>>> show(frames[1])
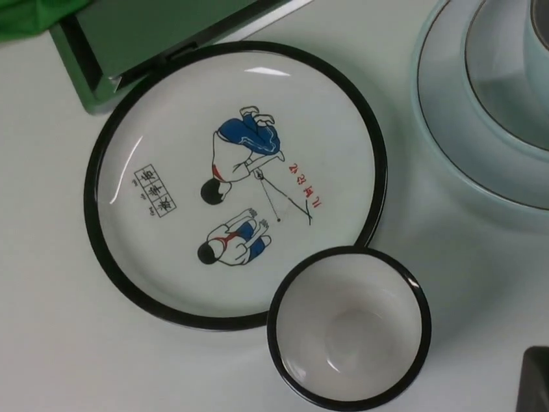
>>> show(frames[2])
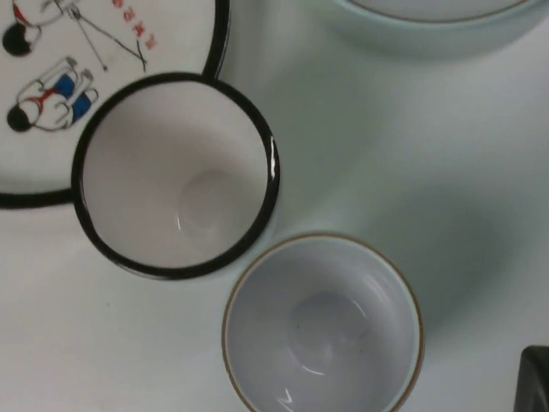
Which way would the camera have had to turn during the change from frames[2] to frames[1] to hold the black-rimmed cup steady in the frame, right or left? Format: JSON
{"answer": "right"}

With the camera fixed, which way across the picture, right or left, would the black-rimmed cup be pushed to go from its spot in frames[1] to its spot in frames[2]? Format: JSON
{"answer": "left"}

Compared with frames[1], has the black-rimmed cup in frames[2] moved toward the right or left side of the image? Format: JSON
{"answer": "left"}

